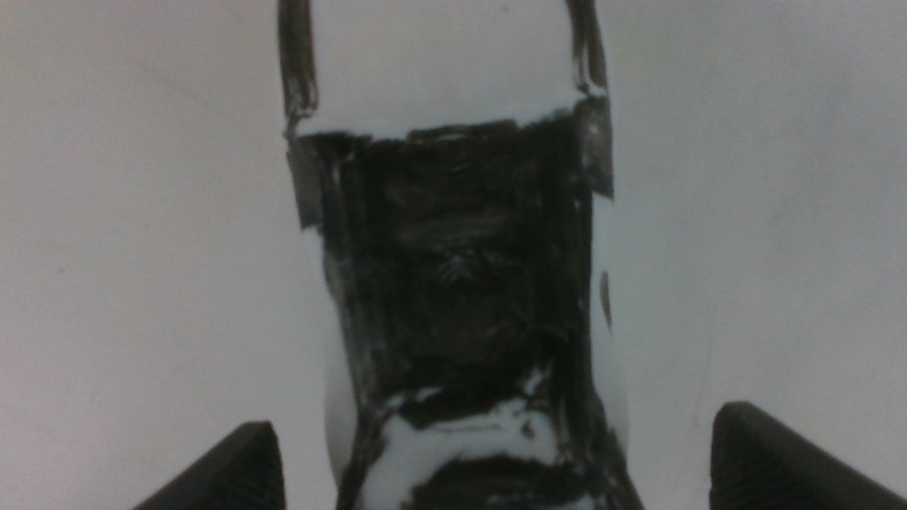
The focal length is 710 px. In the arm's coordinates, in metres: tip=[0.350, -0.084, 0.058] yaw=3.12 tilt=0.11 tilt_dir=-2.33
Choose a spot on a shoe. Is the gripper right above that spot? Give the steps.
Shoe: at (468, 315)
Going straight down, the gripper lands at: (494, 380)
Offset right in the picture ≈ -0.007 m
Offset up in the picture ≈ 0.033 m
Picture right, in the arm's axes = (cos(yaw), sin(yaw)) = (cos(3.12), sin(3.12)) = (-1.000, 0.022)
Picture up, in the arm's axes = (-sin(yaw), cos(yaw)) = (-0.022, -1.000)
Move = offset right × picture right + offset up × picture up = -0.007 × (-1.000, 0.022) + 0.033 × (-0.022, -1.000) = (0.006, -0.033) m
New position = tip + move = (0.350, -0.084) + (0.006, -0.033) = (0.356, -0.117) m
Distance to move = √(0.006² + (-0.033)²) = 0.034 m
Lined up (within 0.02 m)? 0.034 ≥ 0.02, so no
